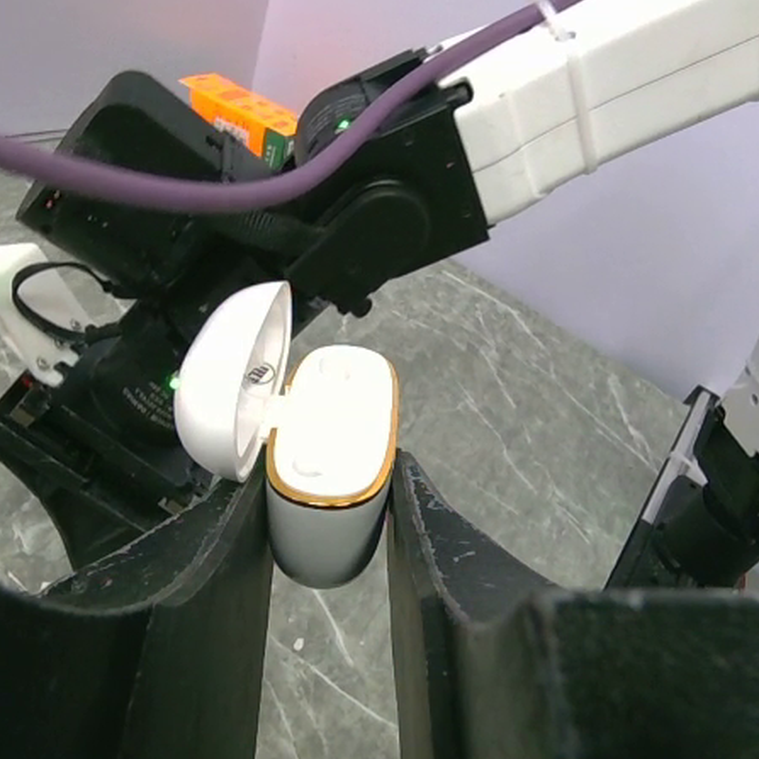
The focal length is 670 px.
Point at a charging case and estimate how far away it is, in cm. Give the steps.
Position in the image: (325, 427)
Edge pixels: (212, 313), (381, 522)
Size in the image = sqrt((381 - 212)**2 + (522 - 313)**2) = 269 px
True size ~ 5.0 cm
Depth = focal length * true size / size in the image = 670 * 5.0 / 269 = 12.5 cm
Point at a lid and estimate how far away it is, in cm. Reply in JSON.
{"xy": [231, 376], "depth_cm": 11.4}
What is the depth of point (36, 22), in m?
0.67
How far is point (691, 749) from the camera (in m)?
0.03
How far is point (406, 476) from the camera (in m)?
0.12
